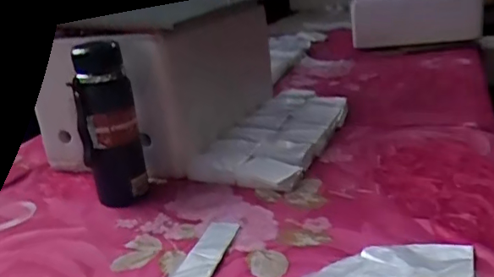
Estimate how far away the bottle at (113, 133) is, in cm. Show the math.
Endpoints: (90, 42), (125, 206)
True size ≈ 24.5 cm
Apparent size = √((125 - 90)² + (206 - 42)²) = 168 px
Focal length ≈ 520 px
Depth = focal length × true size / apparent size = 520 × 24.5 / 168 = 75.8 cm
